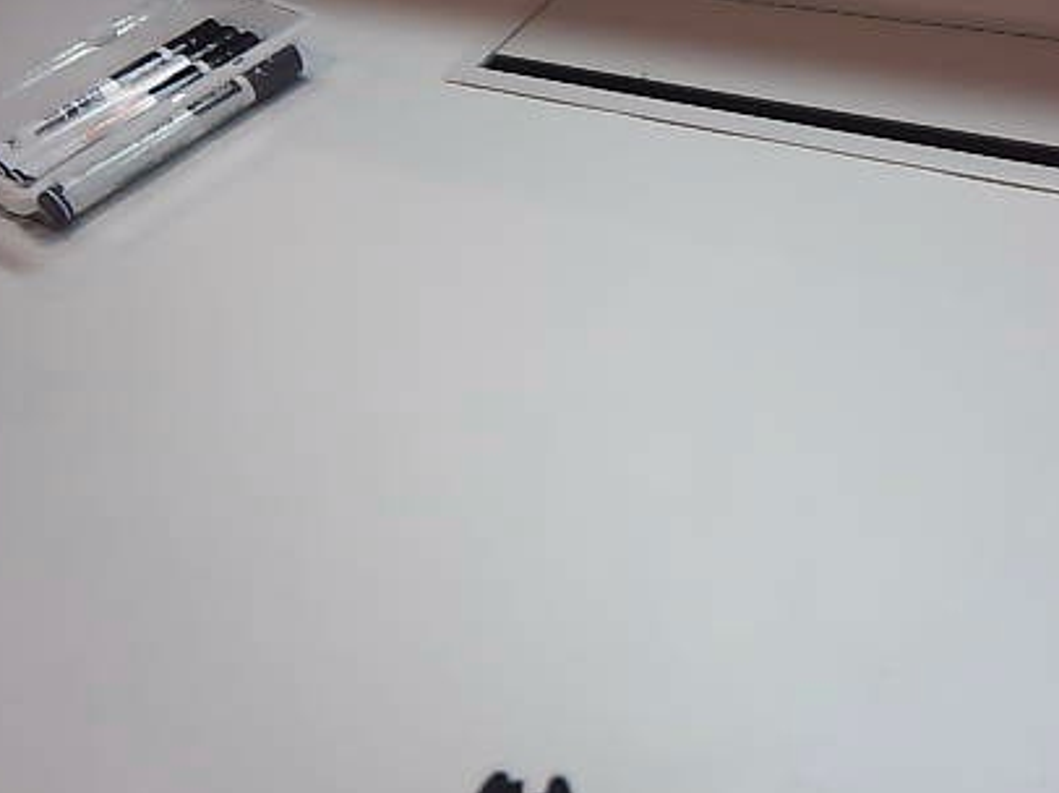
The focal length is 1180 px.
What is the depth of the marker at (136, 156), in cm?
57.0
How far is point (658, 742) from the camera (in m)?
0.314
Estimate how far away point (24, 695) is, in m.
0.353
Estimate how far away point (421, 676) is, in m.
0.339
